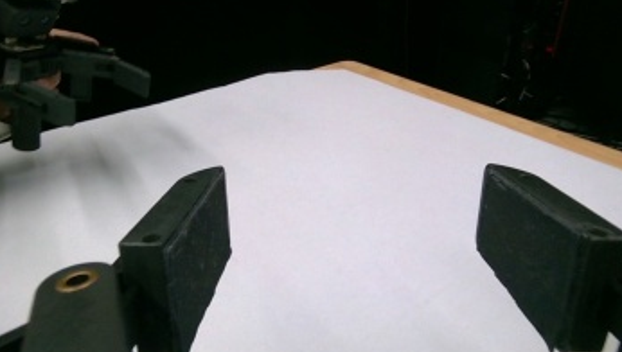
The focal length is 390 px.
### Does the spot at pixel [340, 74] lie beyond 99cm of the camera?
no

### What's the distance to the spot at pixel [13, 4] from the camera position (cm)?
The depth is 31.9cm.

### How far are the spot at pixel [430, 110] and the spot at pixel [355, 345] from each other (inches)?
They're about 12.9in apart.

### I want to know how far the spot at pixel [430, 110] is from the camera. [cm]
47.5cm or so.

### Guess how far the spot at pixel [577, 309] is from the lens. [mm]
Its depth is about 70mm.

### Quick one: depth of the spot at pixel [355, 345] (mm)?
Somewhere near 227mm.

